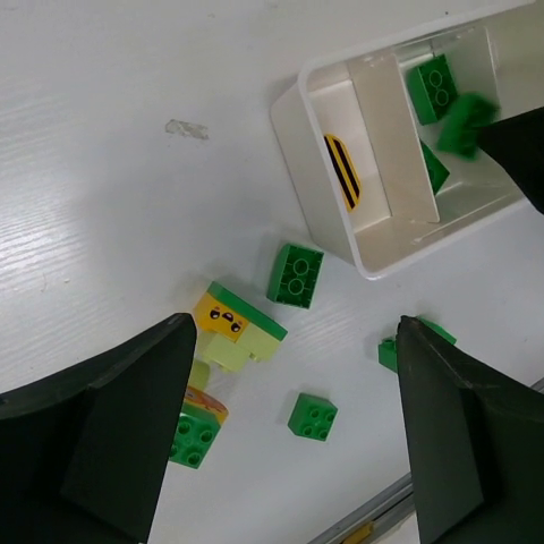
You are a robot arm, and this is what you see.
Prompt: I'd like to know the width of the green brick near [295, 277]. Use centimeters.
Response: 3.6cm

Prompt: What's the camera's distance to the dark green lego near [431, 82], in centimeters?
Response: 37.2cm

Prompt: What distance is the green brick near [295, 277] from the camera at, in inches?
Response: 13.9in

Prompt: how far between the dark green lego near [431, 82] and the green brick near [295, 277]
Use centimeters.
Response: 20.0cm

